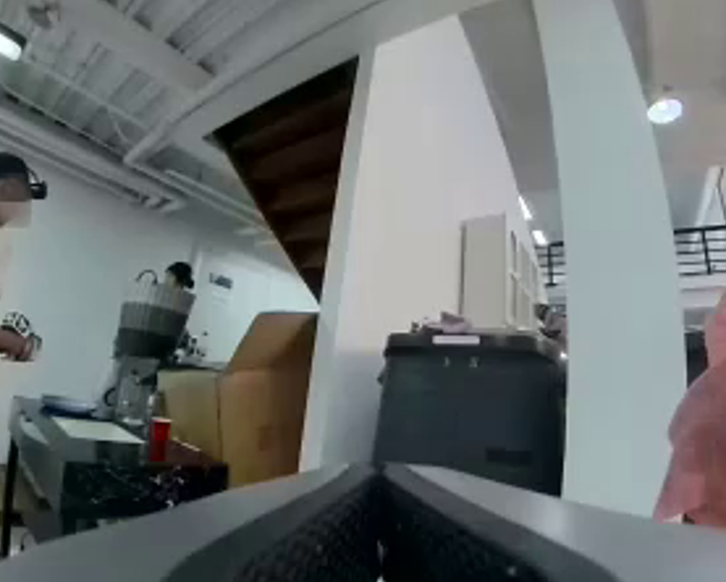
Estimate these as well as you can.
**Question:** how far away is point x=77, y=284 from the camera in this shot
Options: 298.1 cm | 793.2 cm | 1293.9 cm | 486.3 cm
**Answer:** 298.1 cm

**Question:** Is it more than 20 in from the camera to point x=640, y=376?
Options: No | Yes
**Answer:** Yes

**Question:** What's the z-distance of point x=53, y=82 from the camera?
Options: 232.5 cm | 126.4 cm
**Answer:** 232.5 cm

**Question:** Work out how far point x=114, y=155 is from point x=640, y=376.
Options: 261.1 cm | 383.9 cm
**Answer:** 383.9 cm

